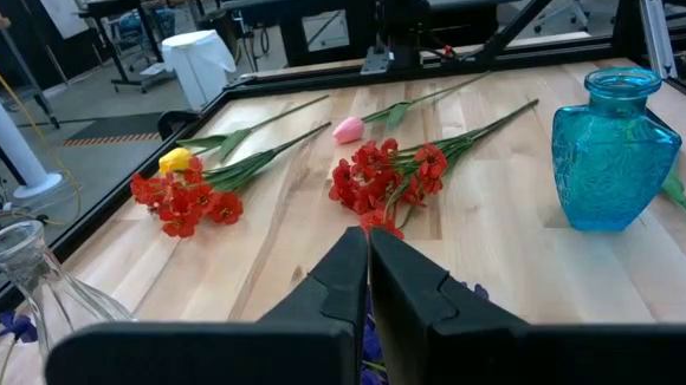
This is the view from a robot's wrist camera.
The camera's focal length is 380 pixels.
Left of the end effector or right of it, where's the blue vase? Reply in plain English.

To line up with the blue vase, the gripper must shift right.

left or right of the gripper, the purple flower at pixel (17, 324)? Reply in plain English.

The side of the gripper that the purple flower at pixel (17, 324) is on is the left.

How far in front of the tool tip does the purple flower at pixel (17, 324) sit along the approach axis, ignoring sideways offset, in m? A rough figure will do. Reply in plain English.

The along-axis distance from the fingertips to the purple flower at pixel (17, 324) works out to 0.11 m.

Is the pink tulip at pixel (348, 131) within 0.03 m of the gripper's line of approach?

no

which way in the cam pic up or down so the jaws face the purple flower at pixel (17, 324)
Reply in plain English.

In the wrist camera frame, the gripper points at the purple flower at pixel (17, 324) by going down.

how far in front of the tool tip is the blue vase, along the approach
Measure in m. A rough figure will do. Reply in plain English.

The gripper's remaining advance to be level with the blue vase is 0.17 m.

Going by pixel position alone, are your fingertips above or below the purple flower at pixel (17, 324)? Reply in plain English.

The fingertips appear above the purple flower at pixel (17, 324) in the photo.

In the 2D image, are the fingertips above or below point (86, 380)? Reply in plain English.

In the 2D image, the fingertips are above point (86, 380).

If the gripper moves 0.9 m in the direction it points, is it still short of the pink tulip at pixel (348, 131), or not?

no

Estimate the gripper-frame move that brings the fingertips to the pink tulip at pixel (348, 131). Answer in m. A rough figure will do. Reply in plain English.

In the end effector's own frame, reaching the pink tulip at pixel (348, 131) takes a move of 0.01 m right, 0.07 m down and 0.43 m forward.

